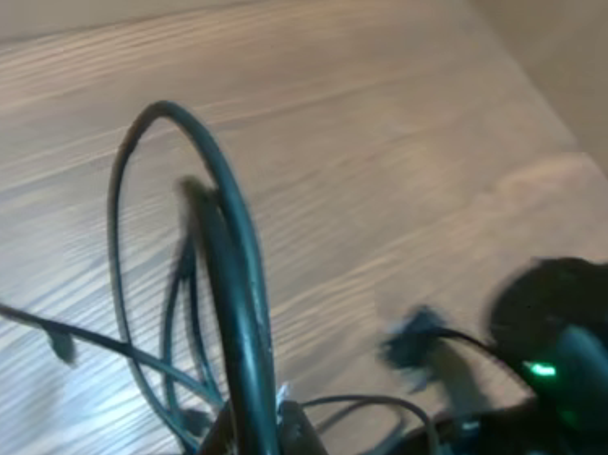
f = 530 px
So how far away from us is the surface at (47, 446) in this picture? Answer in mm. Digits only. Answer: 390
How far does the camera sit from the surface at (474, 240)? Answer in mm. Digits only. Answer: 695
How far is the surface at (47, 165) from me, looking through this camera? Answer in mm. Digits only. Answer: 491
I need to know if the surface at (81, 119) is closer than 220mm to the camera. Reply YES or NO. Answer: NO
